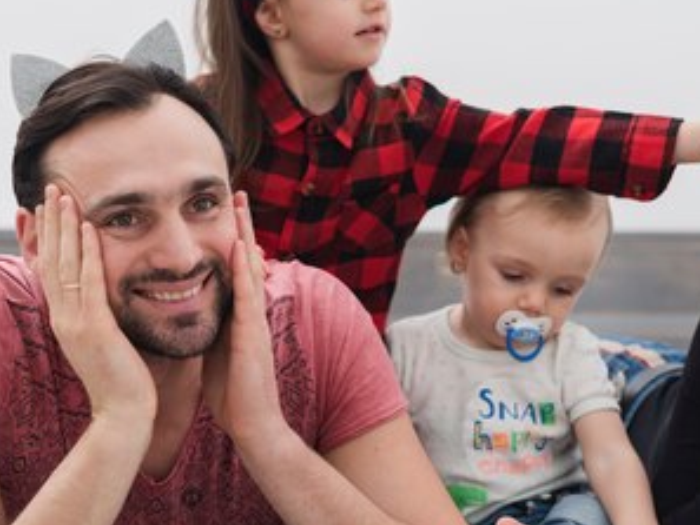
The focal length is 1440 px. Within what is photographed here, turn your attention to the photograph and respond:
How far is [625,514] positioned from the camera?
1615 millimetres

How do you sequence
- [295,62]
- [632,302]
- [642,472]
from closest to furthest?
[642,472] → [295,62] → [632,302]

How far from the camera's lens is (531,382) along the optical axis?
1.83 metres

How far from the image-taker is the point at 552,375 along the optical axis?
1846 mm

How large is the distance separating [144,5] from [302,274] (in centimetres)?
210

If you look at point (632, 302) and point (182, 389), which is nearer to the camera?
point (182, 389)

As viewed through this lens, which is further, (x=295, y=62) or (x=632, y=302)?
(x=632, y=302)

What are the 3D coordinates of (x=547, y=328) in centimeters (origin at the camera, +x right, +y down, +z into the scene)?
(25, 8, 186)

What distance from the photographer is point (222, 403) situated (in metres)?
1.45

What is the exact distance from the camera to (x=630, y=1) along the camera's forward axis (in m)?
3.69

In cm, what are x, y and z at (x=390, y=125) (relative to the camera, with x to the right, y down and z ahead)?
(6, -20, 210)

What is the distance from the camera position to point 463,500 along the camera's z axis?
5.82ft

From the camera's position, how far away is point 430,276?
344 cm

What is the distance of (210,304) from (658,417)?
71cm

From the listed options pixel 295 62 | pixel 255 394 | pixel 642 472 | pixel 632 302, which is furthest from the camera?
pixel 632 302

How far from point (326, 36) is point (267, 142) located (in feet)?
0.58

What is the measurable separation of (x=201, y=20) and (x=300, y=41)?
0.31 meters

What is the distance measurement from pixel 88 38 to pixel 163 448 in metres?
2.23

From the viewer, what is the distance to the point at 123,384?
1370mm

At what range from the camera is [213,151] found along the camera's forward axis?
150 cm

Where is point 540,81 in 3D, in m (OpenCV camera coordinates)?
(0.49, -0.46, 3.67)

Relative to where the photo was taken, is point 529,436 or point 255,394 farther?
point 529,436

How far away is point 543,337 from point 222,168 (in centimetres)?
54
